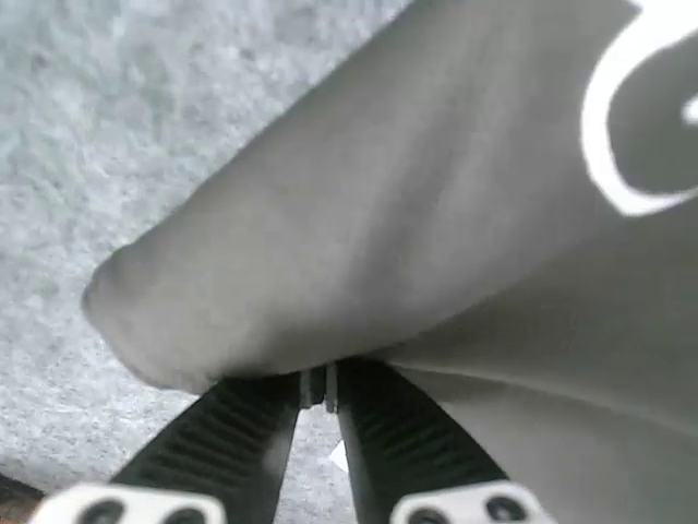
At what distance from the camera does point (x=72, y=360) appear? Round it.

14 cm.

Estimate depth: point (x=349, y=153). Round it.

9 cm.

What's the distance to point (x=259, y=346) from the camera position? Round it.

12 cm.

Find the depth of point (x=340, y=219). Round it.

10 cm.

